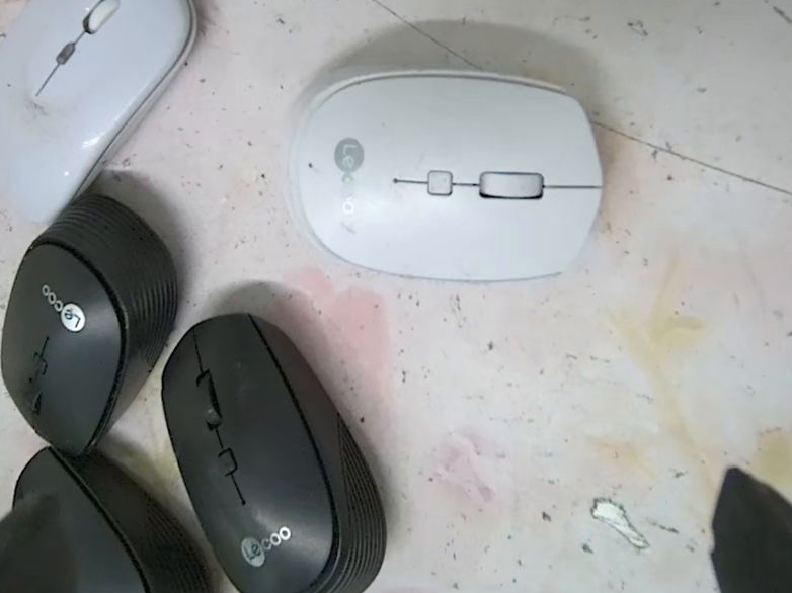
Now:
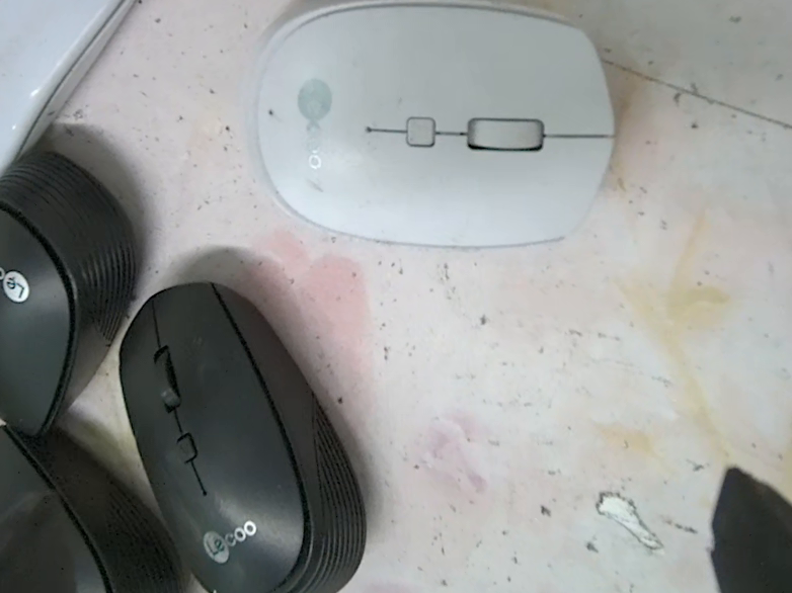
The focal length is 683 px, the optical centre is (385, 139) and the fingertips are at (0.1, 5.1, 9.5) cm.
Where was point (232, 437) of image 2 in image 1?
[269, 451]
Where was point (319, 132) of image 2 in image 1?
[352, 182]
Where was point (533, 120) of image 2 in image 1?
[534, 174]
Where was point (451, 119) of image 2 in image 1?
[465, 172]
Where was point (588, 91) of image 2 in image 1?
[581, 149]
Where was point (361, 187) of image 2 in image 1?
[387, 230]
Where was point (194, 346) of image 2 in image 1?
[234, 370]
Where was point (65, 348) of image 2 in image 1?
[114, 373]
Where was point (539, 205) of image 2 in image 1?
[539, 246]
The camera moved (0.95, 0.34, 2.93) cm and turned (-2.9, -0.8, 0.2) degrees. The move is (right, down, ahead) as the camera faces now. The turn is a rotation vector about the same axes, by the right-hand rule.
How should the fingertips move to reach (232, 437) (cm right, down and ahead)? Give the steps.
Match in image 1: (269, 451)
Lens distortion: small
With the camera's turn undone = (269, 451) rotated by (2.9, 0.8, -0.2) degrees = (282, 410)
Shift in x = 282 - 232 = 50 px
Pixels from centre = 282 - 385 = -103 px
Depth = (focal length * move right - pixels from centre * move ahead) / shift = (683 * 0.95 - (-103) * 2.93) / 50 = (648.85 - (-301.79)) / 50 = 950.64 / 50 = 19.0 cm
Right of the camera ~ -4.3 cm
Down from the camera ~ 7.8 cm
Offset = (right, down, depth) - fingertips = (-4.3, 7.8, 19.0) - (0.1, 5.1, 9.5) = (-4.4, 2.7, 9.5) cm
Between the fingers? no
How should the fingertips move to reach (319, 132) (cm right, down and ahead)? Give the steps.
Match in image 1: (352, 182)
Lens distortion: small
With the camera's turn undone = (352, 182) rotated by (2.9, 0.8, -0.2) degrees = (362, 147)
Shift in x = 362 - 319 = 43 px
Pixels from centre = 362 - 385 = -23 px
Depth = (focal length * move right - pixels from centre * move ahead) / shift = (683 * 0.95 - (-23) * 2.93) / 43 = (648.85 - (-67.39)) / 43 = 716.24 / 43 = 16.7 cm
Right of the camera = (x - centre x) * depth / focal length = (319 - 385) * 16.7 / 683 = -1.6 cm
Down from the camera = (y - centre y) * depth / focal length = (132 - 139) * 16.7 / 683 = -0.2 cm
Offset = (right, down, depth) - fingertips = (-1.6, -0.2, 16.7) - (0.1, 5.1, 9.5) = (-1.7, -5.3, 7.2) cm
Between the fingers? no
